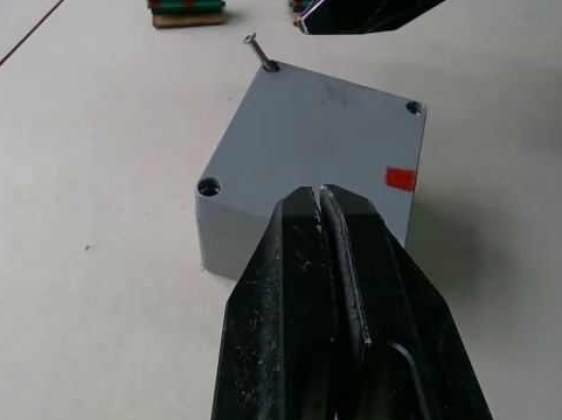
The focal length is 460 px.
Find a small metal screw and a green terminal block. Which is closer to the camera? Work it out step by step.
Small metal screw: at (268, 61), depth ~ 18.8 cm
Green terminal block: at (182, 7), depth ~ 29.2 cm
Comparison: 18.8 < 29.2
Closer to the camera: small metal screw
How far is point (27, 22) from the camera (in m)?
0.282
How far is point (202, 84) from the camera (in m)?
0.264
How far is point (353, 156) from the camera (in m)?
0.165
